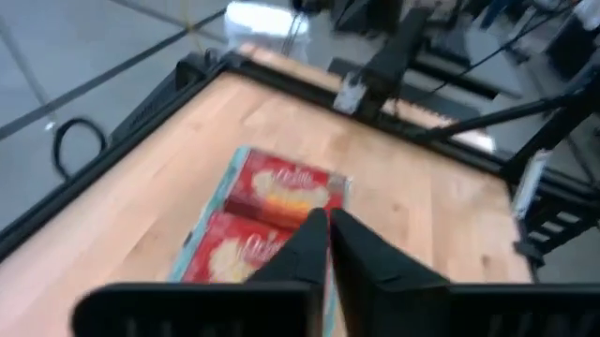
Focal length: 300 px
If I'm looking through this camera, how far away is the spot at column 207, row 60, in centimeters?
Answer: 71.6 cm
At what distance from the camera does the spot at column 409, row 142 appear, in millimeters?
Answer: 717 mm
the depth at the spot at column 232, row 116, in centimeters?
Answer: 62.6 cm
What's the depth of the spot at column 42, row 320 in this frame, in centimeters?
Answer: 31.9 cm
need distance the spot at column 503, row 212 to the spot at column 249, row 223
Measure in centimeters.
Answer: 54.6 cm
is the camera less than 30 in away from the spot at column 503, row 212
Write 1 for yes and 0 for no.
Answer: 1
